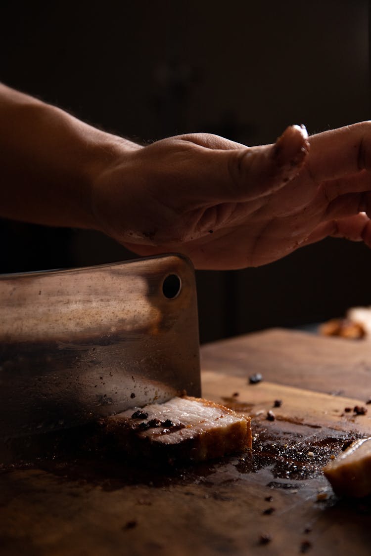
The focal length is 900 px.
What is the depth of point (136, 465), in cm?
50.3
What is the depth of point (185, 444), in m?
0.496
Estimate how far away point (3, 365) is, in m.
0.502
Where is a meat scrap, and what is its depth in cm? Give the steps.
Position in the image: (179, 431)
Edges: (103, 431), (251, 430)
Span in the image = √((251 − 103)² + (431 − 430)²) = 148 px
Real span ≈ 8.5 cm
Distance from the camera = focal length × real span ÷ span in the image = 900 × 8.5 ÷ 148 = 51.7 cm
